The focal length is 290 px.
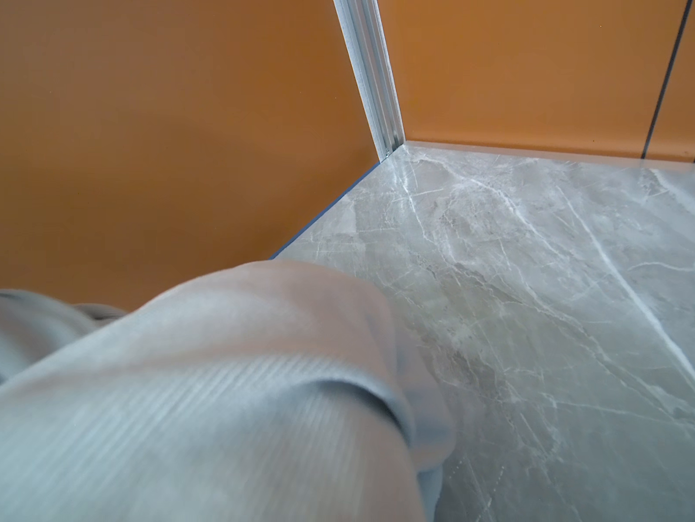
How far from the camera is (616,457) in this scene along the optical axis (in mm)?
158

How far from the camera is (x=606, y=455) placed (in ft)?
0.525

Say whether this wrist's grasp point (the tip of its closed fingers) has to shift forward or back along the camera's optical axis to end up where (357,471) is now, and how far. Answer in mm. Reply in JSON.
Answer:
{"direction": "back", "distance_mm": 30}

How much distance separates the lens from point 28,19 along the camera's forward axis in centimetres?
24.7

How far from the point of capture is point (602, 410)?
0.567ft

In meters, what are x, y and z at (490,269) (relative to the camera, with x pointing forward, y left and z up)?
(0.262, -0.127, -0.007)

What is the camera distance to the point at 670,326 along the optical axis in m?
0.188

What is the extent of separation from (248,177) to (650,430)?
44.1cm

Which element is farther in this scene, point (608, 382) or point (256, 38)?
point (256, 38)

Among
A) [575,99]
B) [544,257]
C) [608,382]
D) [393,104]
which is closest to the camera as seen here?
[608,382]

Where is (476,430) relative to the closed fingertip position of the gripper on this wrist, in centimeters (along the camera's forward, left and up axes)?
(9.1, -8.3, -5.1)

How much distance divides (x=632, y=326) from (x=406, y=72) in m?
0.413

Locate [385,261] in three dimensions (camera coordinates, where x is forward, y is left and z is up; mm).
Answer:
(315, -40, 0)

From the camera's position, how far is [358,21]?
41.8 centimetres

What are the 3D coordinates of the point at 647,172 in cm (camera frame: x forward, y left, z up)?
(27.3, -27.7, 7.7)

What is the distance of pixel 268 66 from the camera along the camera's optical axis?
38.2cm

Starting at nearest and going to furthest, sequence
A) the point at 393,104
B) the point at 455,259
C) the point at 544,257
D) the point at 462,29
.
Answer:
the point at 544,257 < the point at 455,259 < the point at 462,29 < the point at 393,104

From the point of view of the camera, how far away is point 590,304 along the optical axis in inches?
8.41

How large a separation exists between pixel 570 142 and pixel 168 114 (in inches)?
18.79

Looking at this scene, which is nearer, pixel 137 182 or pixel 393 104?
pixel 137 182

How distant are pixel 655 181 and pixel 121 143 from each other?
0.528 m

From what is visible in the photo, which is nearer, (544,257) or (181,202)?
(544,257)

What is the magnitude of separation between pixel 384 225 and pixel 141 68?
1.019 feet

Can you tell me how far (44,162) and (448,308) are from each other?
407 mm

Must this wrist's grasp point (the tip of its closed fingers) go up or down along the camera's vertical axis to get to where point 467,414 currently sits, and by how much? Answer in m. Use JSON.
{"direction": "down", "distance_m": 0.045}

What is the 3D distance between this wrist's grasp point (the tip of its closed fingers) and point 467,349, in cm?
15.7

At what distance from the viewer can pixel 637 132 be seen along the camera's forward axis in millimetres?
304
